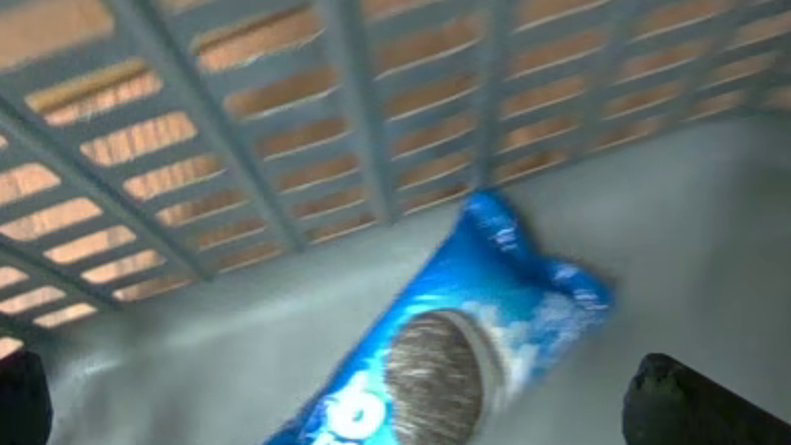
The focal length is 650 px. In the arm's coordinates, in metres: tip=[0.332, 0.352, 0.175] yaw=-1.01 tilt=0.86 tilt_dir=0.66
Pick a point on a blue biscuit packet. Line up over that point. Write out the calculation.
Blue biscuit packet: pixel (498, 306)
Spot straight below the gripper: (370, 415)
Offset right in the picture ≈ 0.043 m
Offset up in the picture ≈ 0.034 m
Picture right, in the arm's axes = (cos(yaw), sin(yaw)) = (cos(-1.01), sin(-1.01)) = (0.532, -0.847)
Picture up, in the arm's axes = (-sin(yaw), cos(yaw)) = (0.847, 0.532)
Move = offset right * picture right + offset up * picture up = 0.043 * (0.532, -0.847) + 0.034 * (0.847, 0.532) = (0.052, -0.018) m
New position = tip + move = (0.332, 0.352) + (0.052, -0.018) = (0.384, 0.334) m
Length of the move = sqrt(0.052^2 + (-0.018)^2) = 0.055 m
Lined up before moving (within 0.02 m)? 0.055 >= 0.02, so no
